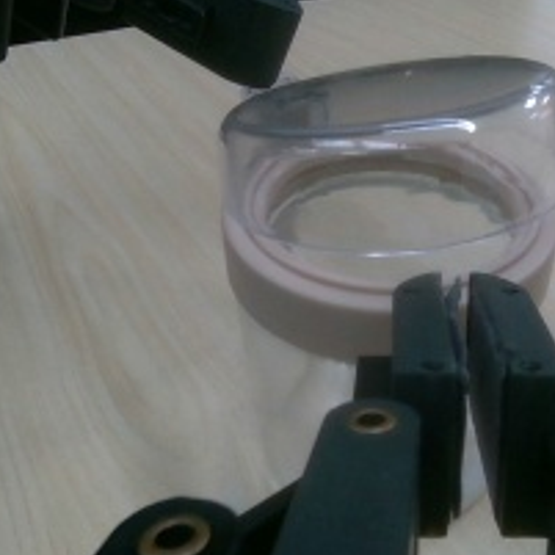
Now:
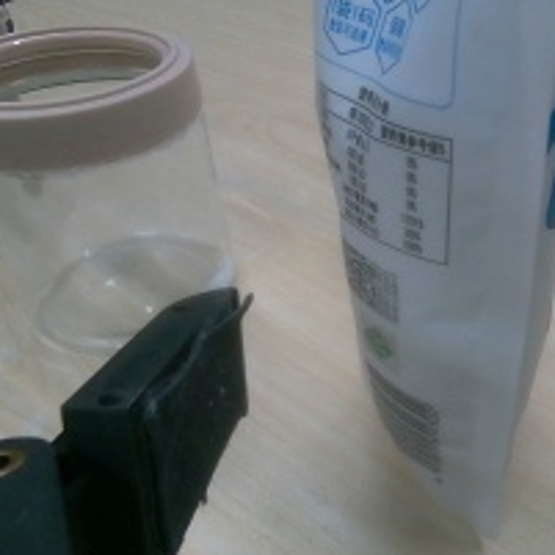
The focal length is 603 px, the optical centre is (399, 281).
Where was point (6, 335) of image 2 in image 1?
[235, 469]
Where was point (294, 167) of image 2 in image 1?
[554, 276]
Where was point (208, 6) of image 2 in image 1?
[434, 38]
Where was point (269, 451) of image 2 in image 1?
out of view
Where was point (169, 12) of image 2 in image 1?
[394, 40]
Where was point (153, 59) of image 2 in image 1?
[503, 193]
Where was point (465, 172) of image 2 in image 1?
out of view
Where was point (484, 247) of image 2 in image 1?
out of view
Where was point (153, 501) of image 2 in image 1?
on the gripper
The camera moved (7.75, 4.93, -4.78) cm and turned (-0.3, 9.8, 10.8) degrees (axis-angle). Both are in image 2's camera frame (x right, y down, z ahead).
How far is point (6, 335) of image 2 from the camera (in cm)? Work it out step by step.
Match in image 1: (235, 469)
Lens distortion: small
Without the rotation = (235, 469) rotated by (0.3, -9.8, -10.8) degrees = (160, 515)
Disparity in y = 515 - 335 = 180 px
Pixels from centre = 515 - 281 = 234 px
Depth = (focal length · move down - pixels from centre · move ahead) / disparity = (603 · 4.93 - 234 · (-4.78)) / 180 = (2972.79 - (-1118.52)) / 180 = 4091.31 / 180 = 22.7 cm
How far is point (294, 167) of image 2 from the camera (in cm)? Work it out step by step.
Match in image 1: (554, 276)
Lens distortion: small
Without the rotation = (554, 276) rotated by (0.3, -9.8, -10.8) degrees = (444, 254)
Disparity in x = 444 - 294 = 150 px
Pixels from centre = 444 - 399 = 45 px
Depth = (focal length · move right - pixels from centre · move ahead) / disparity = (603 · 7.75 - 45 · (-4.78)) / 150 = (4673.25 - (-215.1)) / 150 = 4888.35 / 150 = 32.6 cm
